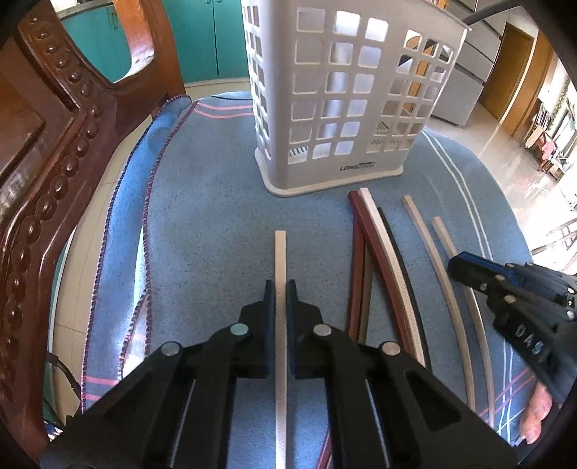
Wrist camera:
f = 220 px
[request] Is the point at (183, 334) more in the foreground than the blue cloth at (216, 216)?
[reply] Yes.
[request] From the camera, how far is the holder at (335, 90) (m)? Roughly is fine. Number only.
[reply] 0.10
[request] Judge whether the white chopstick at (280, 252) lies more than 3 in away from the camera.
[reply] Yes.
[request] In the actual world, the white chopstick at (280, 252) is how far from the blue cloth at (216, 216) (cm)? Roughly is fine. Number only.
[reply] 5
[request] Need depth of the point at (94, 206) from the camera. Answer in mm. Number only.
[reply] 651
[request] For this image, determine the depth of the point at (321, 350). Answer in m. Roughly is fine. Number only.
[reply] 0.07
